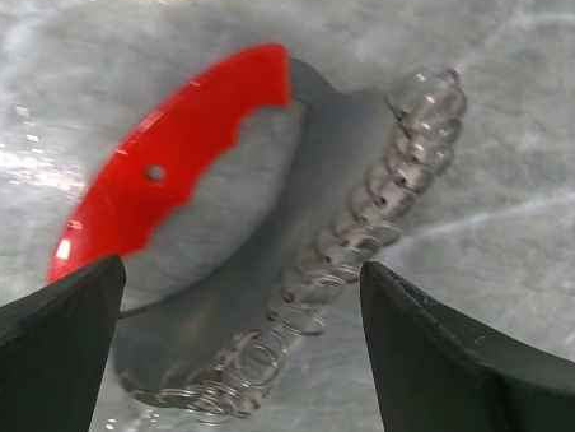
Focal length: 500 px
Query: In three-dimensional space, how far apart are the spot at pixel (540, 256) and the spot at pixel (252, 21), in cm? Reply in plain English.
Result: My estimate is 15.1 centimeters.
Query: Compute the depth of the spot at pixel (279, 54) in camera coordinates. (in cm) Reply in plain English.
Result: Approximately 16.1 centimeters.
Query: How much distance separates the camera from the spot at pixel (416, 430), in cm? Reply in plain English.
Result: About 9.8 centimeters.
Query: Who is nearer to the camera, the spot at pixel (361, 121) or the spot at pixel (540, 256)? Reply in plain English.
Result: The spot at pixel (361, 121) is the nearer one.
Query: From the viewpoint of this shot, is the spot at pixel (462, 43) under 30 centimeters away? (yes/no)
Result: Yes
